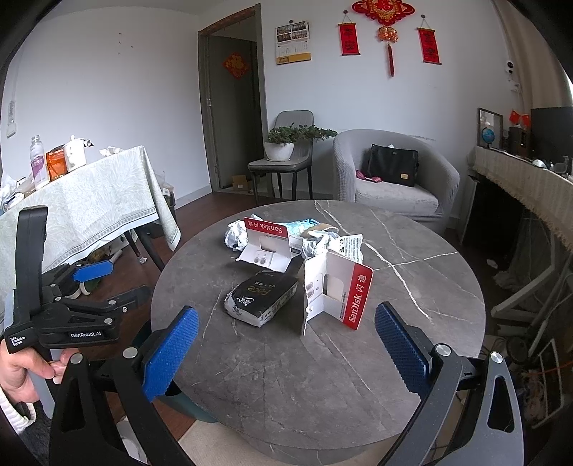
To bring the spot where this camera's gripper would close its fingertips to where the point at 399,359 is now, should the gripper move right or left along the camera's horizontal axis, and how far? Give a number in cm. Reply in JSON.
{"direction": "right", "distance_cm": 4.8}

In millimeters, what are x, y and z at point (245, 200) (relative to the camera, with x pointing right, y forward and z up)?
(-395, 2127, 402)

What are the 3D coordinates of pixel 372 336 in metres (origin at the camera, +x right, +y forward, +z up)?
(0.085, 0.190, -0.093)

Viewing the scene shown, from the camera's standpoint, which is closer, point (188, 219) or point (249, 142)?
point (188, 219)

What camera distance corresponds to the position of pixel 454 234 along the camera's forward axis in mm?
1327

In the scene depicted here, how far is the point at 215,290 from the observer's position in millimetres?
263

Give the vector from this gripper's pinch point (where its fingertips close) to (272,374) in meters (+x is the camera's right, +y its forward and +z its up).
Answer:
(-0.012, 0.036, -0.077)

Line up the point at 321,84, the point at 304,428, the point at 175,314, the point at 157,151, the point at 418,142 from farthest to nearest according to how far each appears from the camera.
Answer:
the point at 157,151 → the point at 321,84 → the point at 418,142 → the point at 175,314 → the point at 304,428

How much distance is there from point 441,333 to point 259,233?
0.855 ft

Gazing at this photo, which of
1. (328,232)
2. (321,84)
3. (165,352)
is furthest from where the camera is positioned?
(321,84)

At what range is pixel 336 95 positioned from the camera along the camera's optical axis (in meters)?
1.397

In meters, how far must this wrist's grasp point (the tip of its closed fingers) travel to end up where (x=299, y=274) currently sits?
0.153

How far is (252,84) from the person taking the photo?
91.11 inches

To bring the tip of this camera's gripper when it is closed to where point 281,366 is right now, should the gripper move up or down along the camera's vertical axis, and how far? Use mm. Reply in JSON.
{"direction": "down", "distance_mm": 73}

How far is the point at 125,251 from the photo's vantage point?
4.605 ft

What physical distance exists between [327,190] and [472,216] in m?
1.198

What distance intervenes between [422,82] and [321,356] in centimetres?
176.8

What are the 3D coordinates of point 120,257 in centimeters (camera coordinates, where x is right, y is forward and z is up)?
(-125.4, 132.4, -12.3)

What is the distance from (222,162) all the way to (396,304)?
259.9 cm

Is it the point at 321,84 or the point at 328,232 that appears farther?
the point at 321,84

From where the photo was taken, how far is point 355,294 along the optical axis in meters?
0.185

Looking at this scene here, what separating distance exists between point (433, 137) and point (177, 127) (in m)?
2.322

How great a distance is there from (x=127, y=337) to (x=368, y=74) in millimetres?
2183

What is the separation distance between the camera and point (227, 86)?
2097 mm

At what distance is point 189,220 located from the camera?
1.829 m

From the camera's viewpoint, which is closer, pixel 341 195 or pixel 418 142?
pixel 341 195

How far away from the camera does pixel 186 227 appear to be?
5.578 ft
